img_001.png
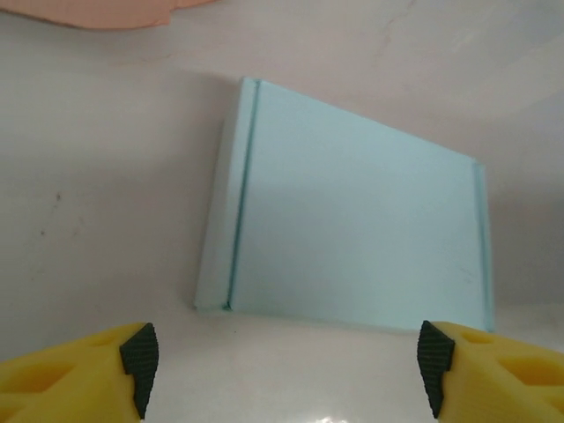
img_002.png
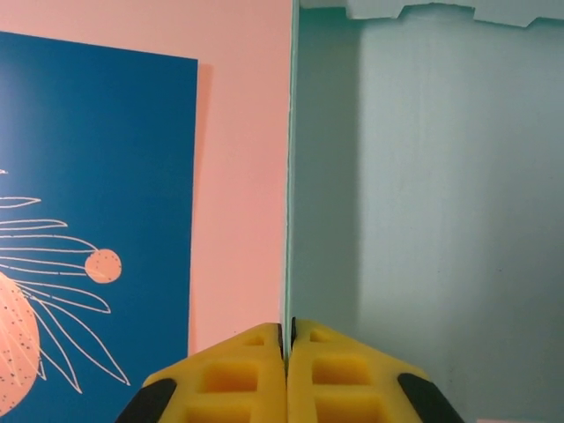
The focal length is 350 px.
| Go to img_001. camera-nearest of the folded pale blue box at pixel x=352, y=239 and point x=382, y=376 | The folded pale blue box at pixel x=352, y=239. |
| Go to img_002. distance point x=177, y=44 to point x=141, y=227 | 20.3 cm. |
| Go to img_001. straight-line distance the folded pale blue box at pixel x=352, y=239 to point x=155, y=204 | 9.3 cm. |
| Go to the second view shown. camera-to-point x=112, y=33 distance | 35.9 cm. |
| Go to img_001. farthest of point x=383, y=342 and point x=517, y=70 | Point x=517, y=70. |
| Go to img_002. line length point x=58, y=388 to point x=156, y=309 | 12.2 cm. |
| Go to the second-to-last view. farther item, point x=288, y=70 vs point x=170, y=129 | Point x=288, y=70. |
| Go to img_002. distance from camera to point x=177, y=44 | 37.6 cm. |
